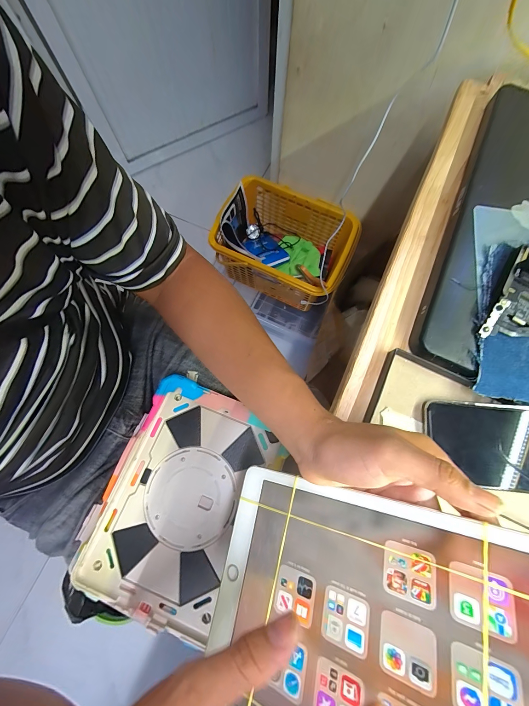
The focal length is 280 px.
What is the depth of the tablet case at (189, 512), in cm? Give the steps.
Edges: (223, 394), (128, 617)
Physical size ~ 29.4 cm
Apparent size = sqrt((223 - 128)**2 + (617 - 394)**2) = 242 px
Distance = focal length * physical size / apparent size = 280 * 29.4 / 242 = 34.0 cm
